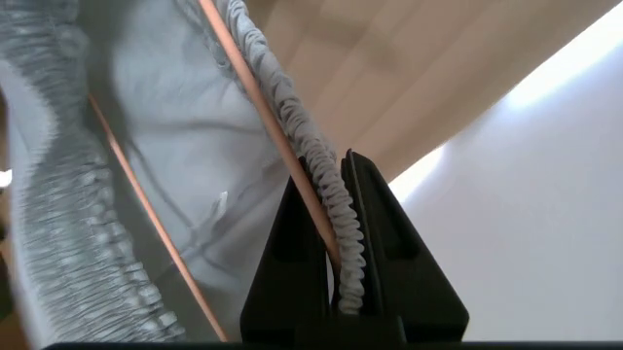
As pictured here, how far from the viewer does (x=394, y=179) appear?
1075 millimetres

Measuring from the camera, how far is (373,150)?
102.4 cm

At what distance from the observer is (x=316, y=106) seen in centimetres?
90.4
